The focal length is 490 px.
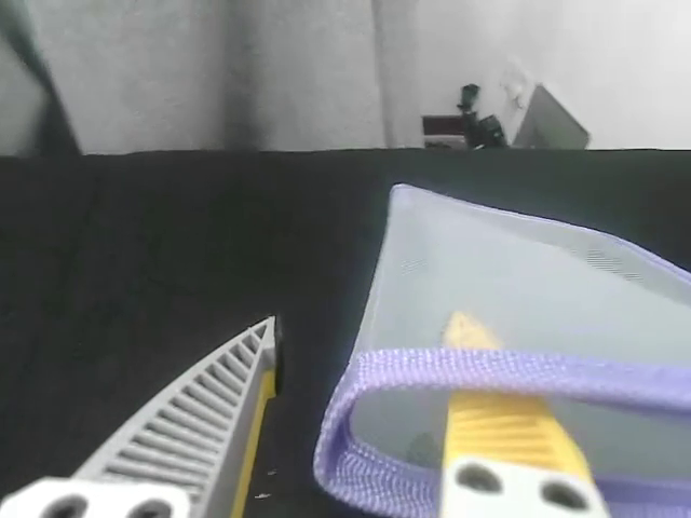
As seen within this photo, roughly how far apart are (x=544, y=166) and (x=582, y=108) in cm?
111.2

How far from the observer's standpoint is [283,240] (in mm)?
265

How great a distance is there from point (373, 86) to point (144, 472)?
0.44m

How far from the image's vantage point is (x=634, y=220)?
0.885ft

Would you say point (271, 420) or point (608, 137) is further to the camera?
point (608, 137)

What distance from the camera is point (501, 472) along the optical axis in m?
0.08

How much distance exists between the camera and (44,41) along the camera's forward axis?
1.274 ft

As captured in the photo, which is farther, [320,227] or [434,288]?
[320,227]

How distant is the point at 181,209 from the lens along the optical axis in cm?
27.3

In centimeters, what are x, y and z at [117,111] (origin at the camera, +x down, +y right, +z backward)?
(-12.5, -19.1, -43.6)

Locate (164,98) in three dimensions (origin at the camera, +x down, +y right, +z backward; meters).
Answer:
(-0.137, -0.150, -0.439)

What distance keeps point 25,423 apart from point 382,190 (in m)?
0.20

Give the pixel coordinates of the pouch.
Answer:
[518,280]

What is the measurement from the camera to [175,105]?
445 mm

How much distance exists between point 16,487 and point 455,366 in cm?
17.1

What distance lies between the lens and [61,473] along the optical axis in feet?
0.61

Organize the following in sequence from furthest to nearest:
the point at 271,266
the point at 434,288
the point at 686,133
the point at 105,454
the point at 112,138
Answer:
1. the point at 686,133
2. the point at 112,138
3. the point at 271,266
4. the point at 434,288
5. the point at 105,454

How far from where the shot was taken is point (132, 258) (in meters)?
0.26
